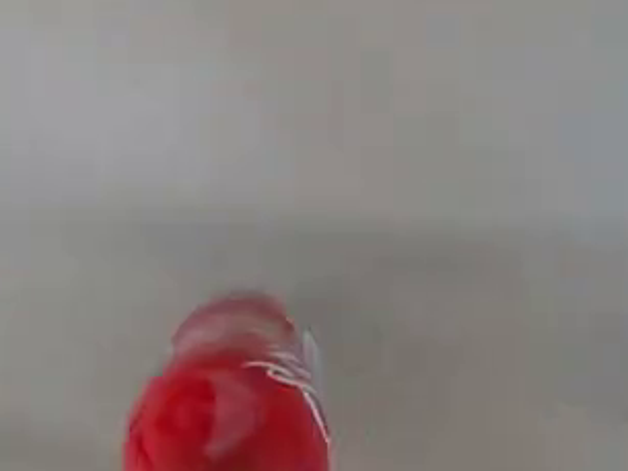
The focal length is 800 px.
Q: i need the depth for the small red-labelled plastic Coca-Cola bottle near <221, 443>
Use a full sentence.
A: Along the camera's viewing axis, the small red-labelled plastic Coca-Cola bottle near <221, 443> is 16.4 centimeters out.
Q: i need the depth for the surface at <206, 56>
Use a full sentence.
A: Along the camera's viewing axis, the surface at <206, 56> is 51.6 centimeters out.
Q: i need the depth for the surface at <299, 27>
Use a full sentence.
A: Along the camera's viewing axis, the surface at <299, 27> is 49.5 centimeters out.
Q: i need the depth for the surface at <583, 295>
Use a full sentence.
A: Along the camera's viewing axis, the surface at <583, 295> is 44.7 centimeters out.
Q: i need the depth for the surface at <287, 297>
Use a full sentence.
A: Along the camera's viewing axis, the surface at <287, 297> is 50.4 centimeters out.
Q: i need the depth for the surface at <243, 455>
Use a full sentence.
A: Along the camera's viewing axis, the surface at <243, 455> is 16.2 centimeters out.
